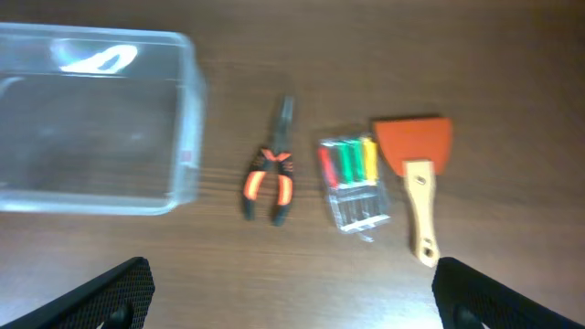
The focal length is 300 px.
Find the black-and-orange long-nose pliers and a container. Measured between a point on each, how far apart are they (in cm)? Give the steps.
Black-and-orange long-nose pliers: pixel (272, 154), depth ≈ 38.5 cm
Container: pixel (102, 86), depth ≈ 39.8 cm
Offset across the image ≈ 24.9 cm
Depth offset = 39.8 - 38.5 = 1.3 cm
Total distance = √(offset across the image² + depth offset²) = √(24.9² + 1.3²) = 24.9 cm
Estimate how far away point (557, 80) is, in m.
0.40
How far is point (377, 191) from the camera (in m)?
0.38
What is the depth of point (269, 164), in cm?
38.5
